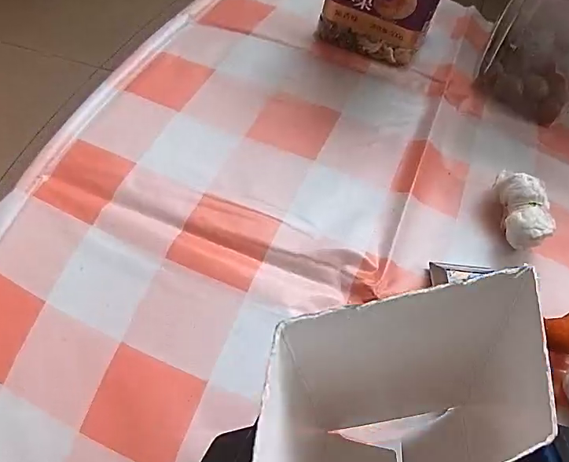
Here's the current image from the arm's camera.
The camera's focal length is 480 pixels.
please estimate depth for the surface at [10, 361]
Answer in a sentence. The camera's distance to the surface at [10, 361] comes out to 24.5 cm.
Depth reading at the surface at [514, 137]? Tell me briefly. The surface at [514, 137] is at a depth of 38.0 cm.
How far is the surface at [468, 165] from where the picture was taken? Answer in a sentence. The surface at [468, 165] lies at roughly 35.6 cm from the camera.
